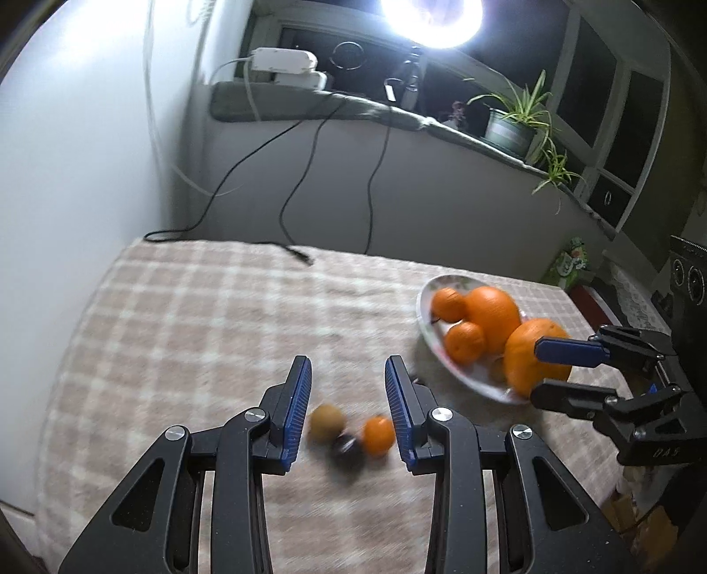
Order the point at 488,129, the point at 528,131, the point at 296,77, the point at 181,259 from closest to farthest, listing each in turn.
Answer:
the point at 181,259 → the point at 296,77 → the point at 528,131 → the point at 488,129

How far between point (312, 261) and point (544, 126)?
70.4 cm

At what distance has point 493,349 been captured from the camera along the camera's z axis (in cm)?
23.9

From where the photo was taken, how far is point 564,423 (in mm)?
216

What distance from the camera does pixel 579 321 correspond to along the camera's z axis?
1.330 ft

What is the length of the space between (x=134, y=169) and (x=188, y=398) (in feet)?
1.037

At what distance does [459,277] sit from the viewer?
1.051ft

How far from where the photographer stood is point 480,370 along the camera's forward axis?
0.253 meters

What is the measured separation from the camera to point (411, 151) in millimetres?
510

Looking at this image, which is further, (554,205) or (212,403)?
(554,205)

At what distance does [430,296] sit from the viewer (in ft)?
0.936

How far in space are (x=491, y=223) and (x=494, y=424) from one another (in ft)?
2.032

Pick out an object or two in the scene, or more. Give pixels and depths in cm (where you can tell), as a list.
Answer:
- white wall [89, 177]
- bright lamp [431, 17]
- potted plant [512, 127]: 52.7 cm
- brown fruit [326, 421]: 16.9 cm
- dark fruit [348, 447]: 16.0 cm
- plate [424, 309]: 26.2 cm

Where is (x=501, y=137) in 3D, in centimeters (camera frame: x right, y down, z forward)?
(41.4, -42.4, 56.5)

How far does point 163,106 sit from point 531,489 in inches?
20.86

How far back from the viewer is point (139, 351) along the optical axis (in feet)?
0.579

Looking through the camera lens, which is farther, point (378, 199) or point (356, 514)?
point (378, 199)

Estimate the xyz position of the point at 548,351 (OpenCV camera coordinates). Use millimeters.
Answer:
(135, 39, 145)
